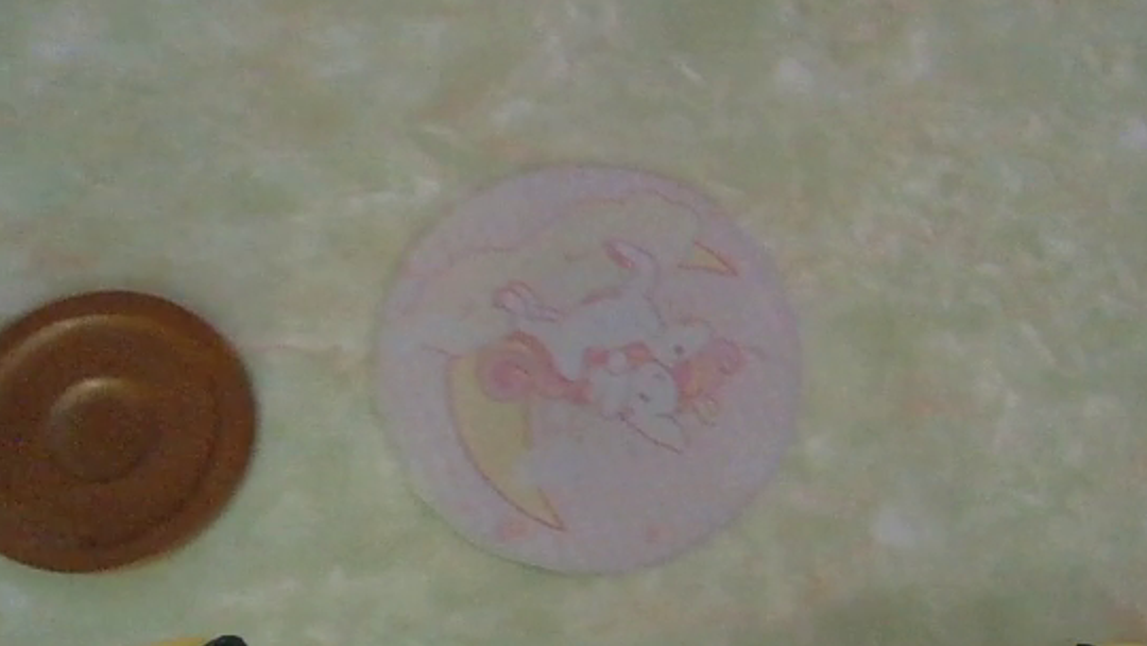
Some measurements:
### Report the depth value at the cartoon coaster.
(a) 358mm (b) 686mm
a

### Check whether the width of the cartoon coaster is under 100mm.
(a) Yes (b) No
b

